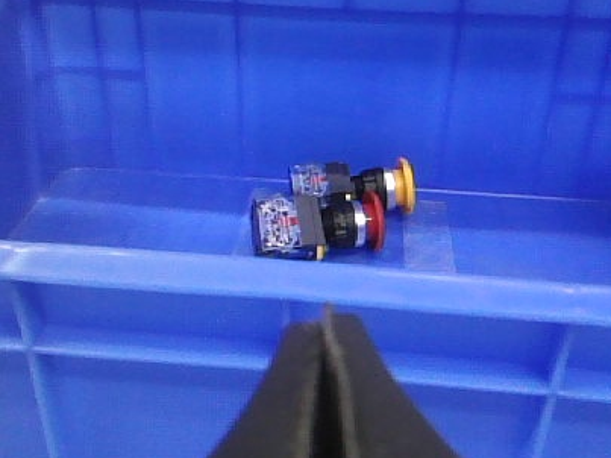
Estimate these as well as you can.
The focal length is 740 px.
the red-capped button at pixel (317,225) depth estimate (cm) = 44
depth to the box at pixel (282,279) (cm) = 19
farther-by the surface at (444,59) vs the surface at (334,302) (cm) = 28
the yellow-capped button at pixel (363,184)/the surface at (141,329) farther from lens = yellow-capped button at pixel (363,184)
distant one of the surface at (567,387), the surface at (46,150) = surface at (46,150)
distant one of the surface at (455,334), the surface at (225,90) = surface at (225,90)
